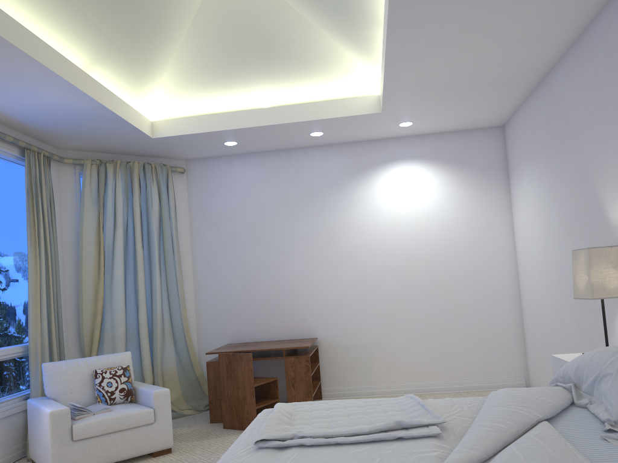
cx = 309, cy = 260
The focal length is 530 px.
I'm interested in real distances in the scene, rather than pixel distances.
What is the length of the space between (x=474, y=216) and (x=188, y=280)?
9.48 feet

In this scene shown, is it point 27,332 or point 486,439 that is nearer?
point 486,439

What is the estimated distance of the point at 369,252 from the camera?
524cm

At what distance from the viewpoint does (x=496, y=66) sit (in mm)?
3665

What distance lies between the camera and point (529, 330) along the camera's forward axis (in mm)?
4857

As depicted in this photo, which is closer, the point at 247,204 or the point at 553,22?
the point at 553,22

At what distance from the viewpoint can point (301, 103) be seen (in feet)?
14.9

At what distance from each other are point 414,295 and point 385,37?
2656 mm

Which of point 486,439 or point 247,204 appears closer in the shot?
point 486,439

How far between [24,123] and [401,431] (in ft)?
12.1

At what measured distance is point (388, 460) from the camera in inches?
65.2

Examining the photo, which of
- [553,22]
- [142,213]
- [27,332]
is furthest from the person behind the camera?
[142,213]

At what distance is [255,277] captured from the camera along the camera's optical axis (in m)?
5.36

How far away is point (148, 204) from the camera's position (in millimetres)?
5104

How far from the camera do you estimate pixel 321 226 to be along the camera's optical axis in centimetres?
530

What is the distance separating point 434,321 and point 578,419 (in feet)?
10.2

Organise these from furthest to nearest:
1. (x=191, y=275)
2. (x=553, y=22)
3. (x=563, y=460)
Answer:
(x=191, y=275)
(x=553, y=22)
(x=563, y=460)

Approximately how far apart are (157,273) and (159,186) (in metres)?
0.85

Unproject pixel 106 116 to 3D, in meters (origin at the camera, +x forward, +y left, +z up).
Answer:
(4.05, 1.53, 1.09)

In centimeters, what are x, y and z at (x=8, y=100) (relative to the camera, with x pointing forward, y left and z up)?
(361, 203, 108)

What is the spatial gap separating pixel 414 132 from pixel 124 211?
9.30ft

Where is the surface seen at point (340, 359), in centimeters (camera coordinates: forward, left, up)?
(523, -30, -97)

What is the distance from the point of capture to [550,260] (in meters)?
4.14
